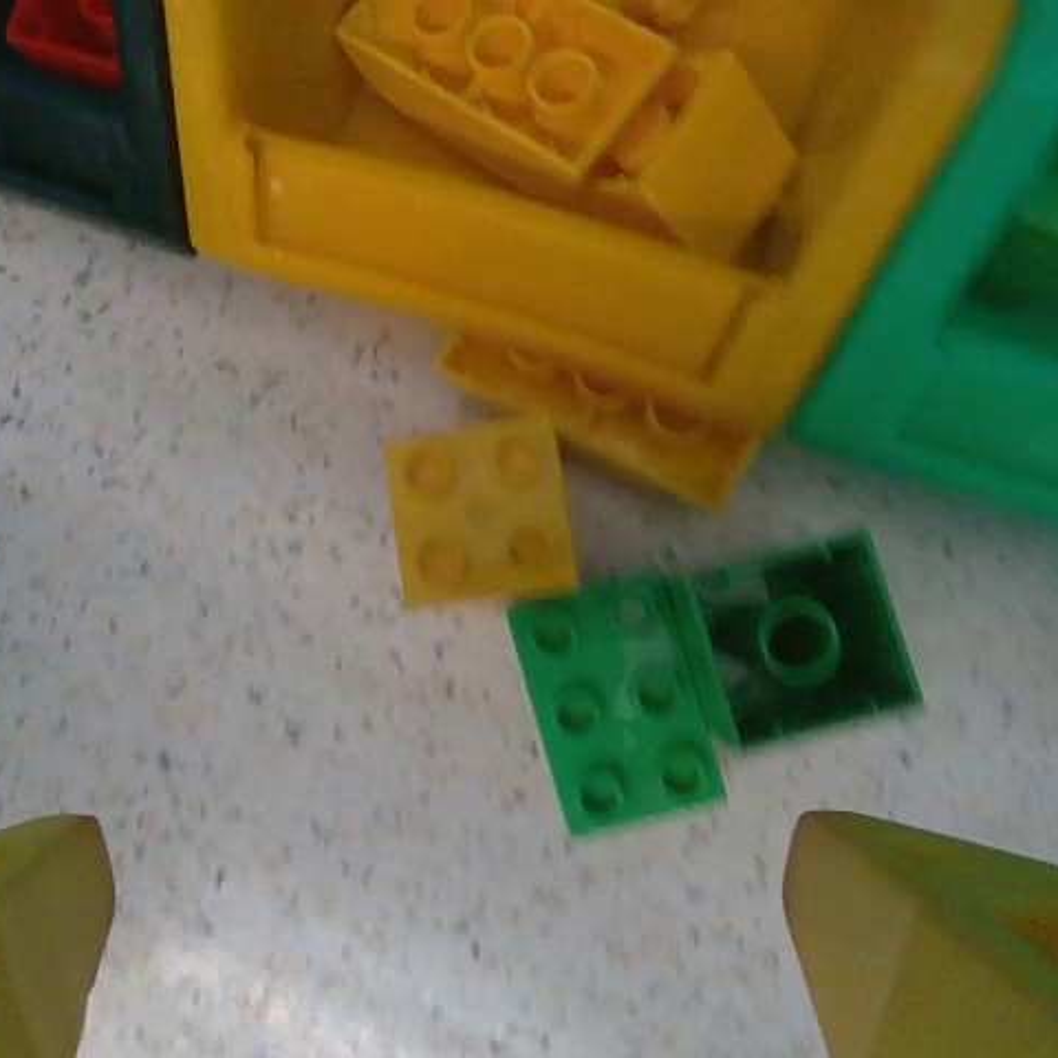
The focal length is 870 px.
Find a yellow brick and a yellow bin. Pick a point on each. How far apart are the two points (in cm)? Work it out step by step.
Yellow brick: pixel (481, 512), depth ≈ 15.6 cm
Yellow bin: pixel (497, 243), depth ≈ 15.3 cm
Offset in the image plane ≈ 4.8 cm
Depth offset = 15.6 − 15.3 = 0.3 cm
Straight-line distance = √(offset in the image plane² + depth offset²) = √(4.8² + 0.3²) = 4.8 cm
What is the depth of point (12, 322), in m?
0.212
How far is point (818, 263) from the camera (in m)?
0.134
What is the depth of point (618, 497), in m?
0.191
